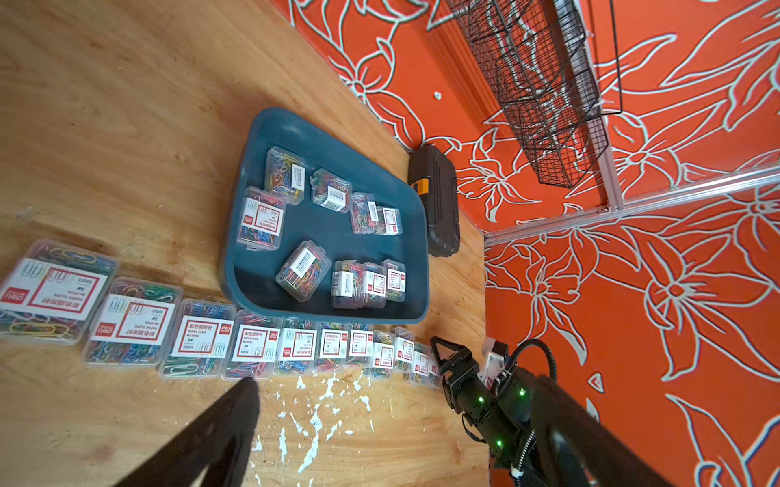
Operator: the tray @ (248, 269) less than 0.2 m from the end effector fingertips
(Y/N)
Robot: N
